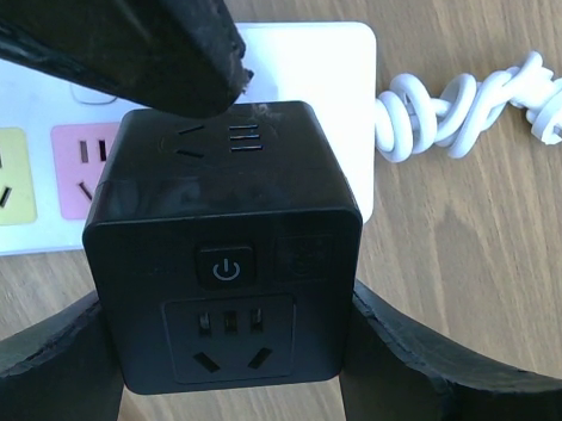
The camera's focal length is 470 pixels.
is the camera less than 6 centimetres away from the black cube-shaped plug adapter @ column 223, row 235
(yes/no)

no

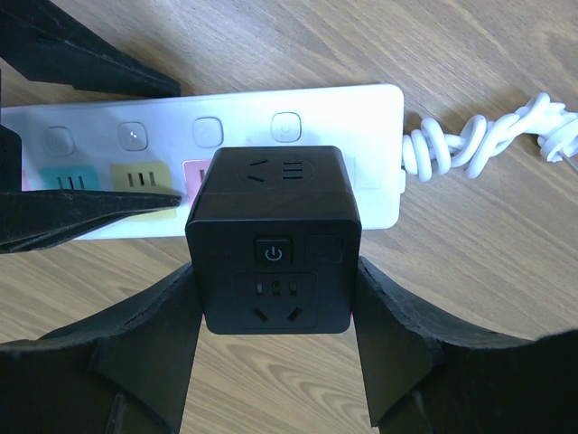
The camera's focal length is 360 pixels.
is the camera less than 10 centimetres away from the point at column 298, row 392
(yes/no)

no

